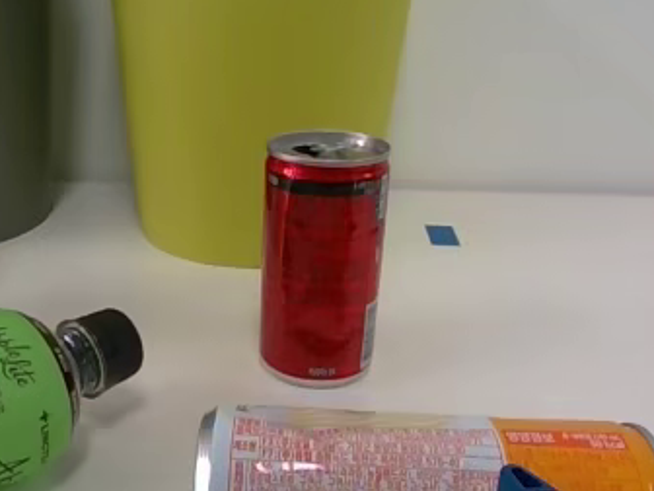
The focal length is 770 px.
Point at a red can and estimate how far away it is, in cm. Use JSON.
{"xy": [326, 209], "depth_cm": 30.5}
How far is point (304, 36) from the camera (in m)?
0.408
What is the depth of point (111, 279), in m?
0.450
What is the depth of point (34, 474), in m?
0.264
